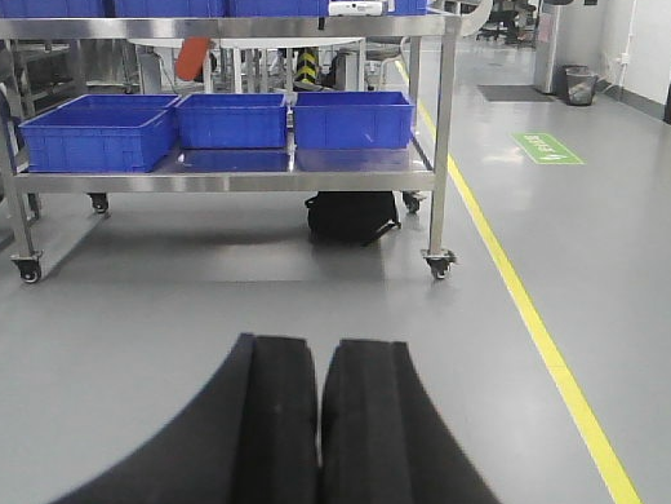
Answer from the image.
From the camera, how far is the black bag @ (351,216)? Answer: About 2485mm.
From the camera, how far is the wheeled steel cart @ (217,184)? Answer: About 2089mm.
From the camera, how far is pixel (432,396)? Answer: About 1632mm.
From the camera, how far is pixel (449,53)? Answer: About 1977mm.
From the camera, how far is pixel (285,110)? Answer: About 2433mm.
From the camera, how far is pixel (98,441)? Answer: About 1454mm.
